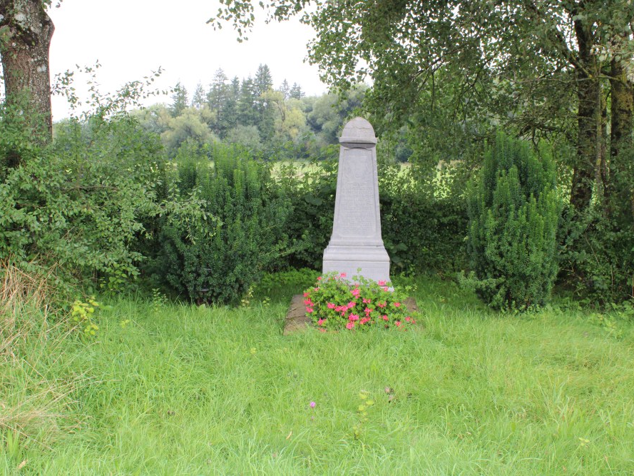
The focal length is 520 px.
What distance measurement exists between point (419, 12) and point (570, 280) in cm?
402

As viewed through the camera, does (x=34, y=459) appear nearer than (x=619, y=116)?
Yes

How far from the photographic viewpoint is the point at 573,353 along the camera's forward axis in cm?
420

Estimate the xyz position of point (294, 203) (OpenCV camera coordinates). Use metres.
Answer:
(-0.31, -0.48, 7.30)

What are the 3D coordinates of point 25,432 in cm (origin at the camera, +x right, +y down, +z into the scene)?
(-163, 108, 297)

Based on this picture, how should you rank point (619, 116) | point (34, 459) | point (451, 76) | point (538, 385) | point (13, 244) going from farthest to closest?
point (451, 76) → point (619, 116) → point (13, 244) → point (538, 385) → point (34, 459)

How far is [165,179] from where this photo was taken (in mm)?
5916

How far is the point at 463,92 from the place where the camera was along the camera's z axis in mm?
7709

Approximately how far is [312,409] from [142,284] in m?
3.55

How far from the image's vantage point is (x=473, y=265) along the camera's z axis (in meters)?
5.48

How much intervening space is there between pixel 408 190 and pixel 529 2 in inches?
109

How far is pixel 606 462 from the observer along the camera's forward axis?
2813mm

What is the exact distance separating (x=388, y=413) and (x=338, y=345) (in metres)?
1.00

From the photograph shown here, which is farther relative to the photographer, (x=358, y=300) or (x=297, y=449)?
(x=358, y=300)

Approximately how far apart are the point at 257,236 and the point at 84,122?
6.75 feet

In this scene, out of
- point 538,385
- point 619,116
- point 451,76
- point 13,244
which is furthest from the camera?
point 451,76

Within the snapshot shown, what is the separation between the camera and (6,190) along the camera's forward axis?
4.16 metres

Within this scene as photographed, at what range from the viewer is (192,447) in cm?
292

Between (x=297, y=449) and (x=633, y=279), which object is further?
(x=633, y=279)

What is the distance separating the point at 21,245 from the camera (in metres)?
4.39

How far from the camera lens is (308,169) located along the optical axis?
7.77 meters

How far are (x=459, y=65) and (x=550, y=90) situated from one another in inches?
50.1

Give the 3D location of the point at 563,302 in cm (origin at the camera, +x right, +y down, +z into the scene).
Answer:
(271, 71, 569)
